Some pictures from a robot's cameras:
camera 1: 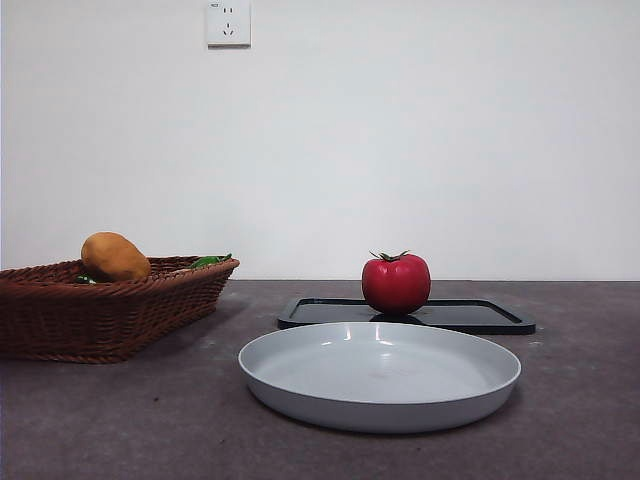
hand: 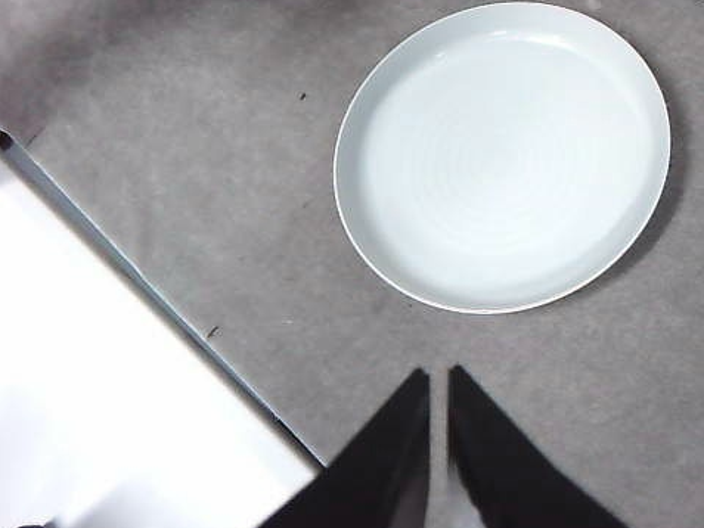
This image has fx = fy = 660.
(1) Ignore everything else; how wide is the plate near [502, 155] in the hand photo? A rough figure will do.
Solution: Best guess: 184 millimetres.
